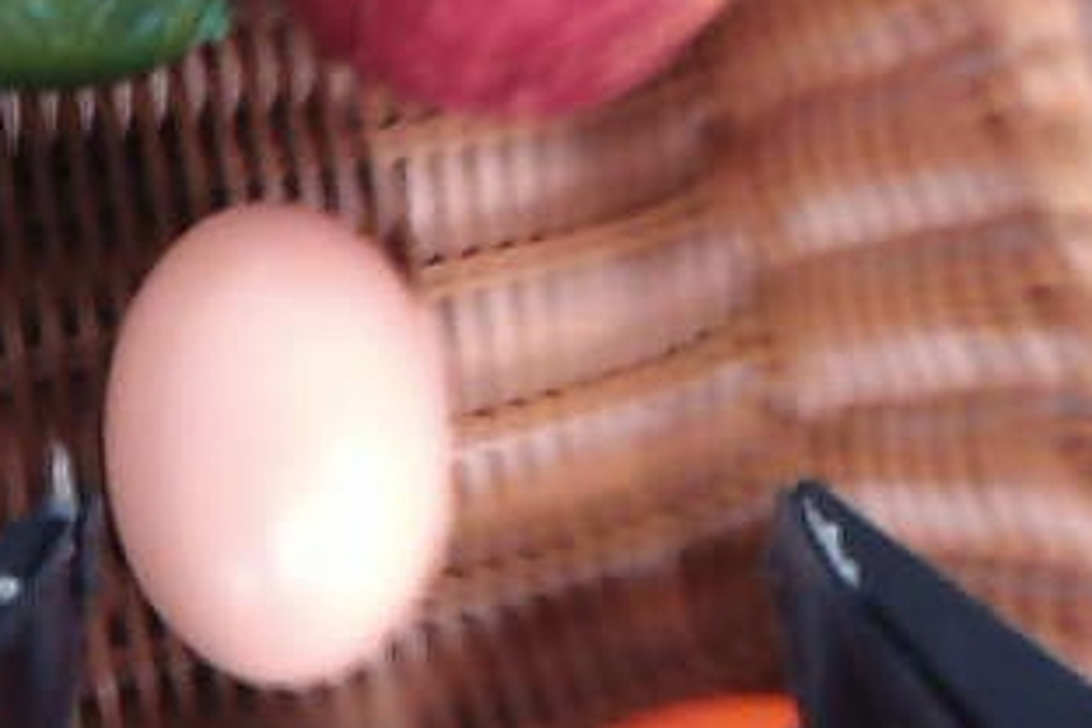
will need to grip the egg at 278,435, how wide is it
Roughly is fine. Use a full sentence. To grasp the egg at 278,435, the gripper must open about 4 cm.
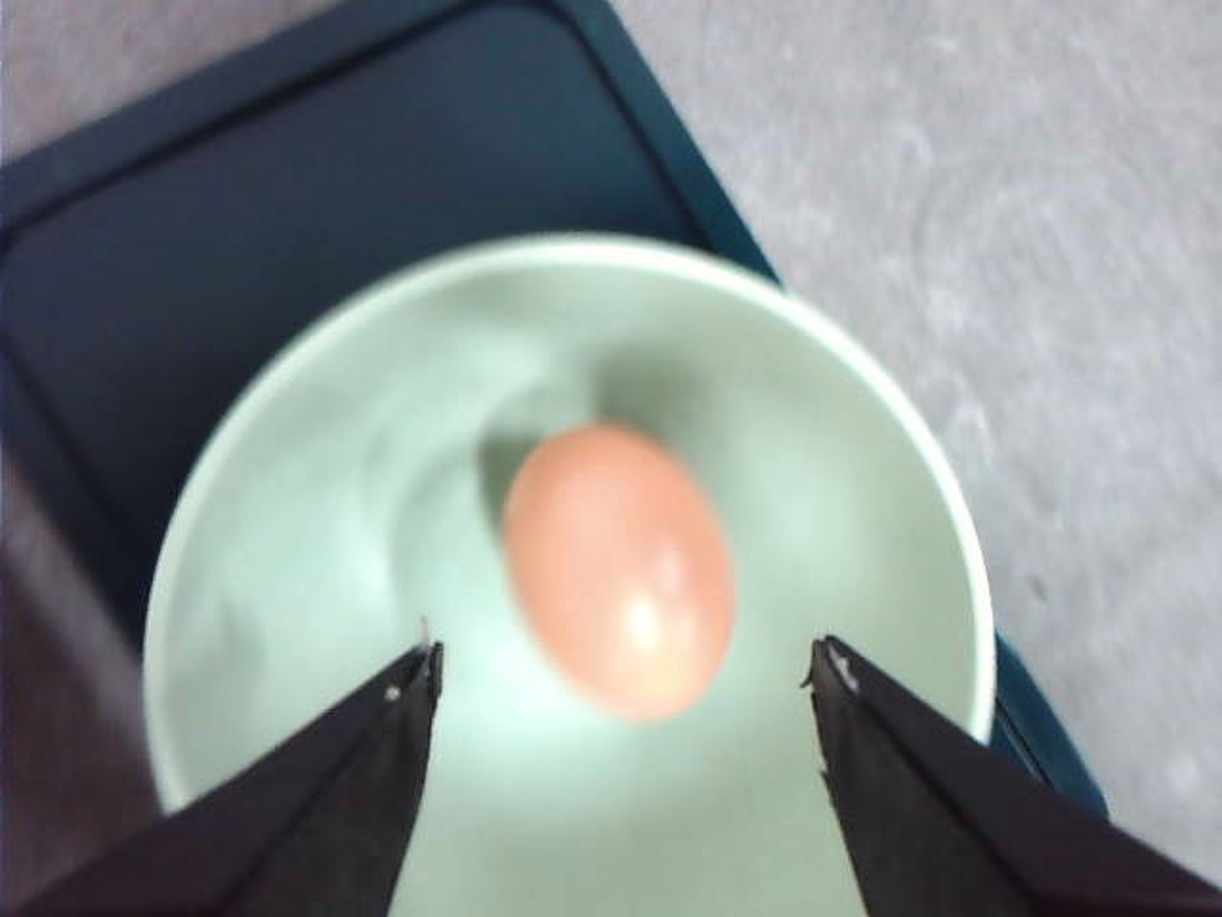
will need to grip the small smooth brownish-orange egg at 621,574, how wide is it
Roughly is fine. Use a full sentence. To grasp the small smooth brownish-orange egg at 621,574, the gripper must open about 4 cm.
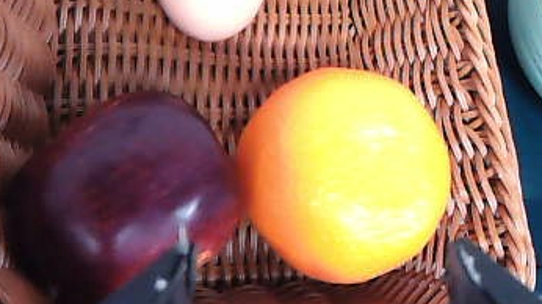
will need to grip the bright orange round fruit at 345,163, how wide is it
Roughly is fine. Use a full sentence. To grasp the bright orange round fruit at 345,163, the gripper must open about 7 cm.
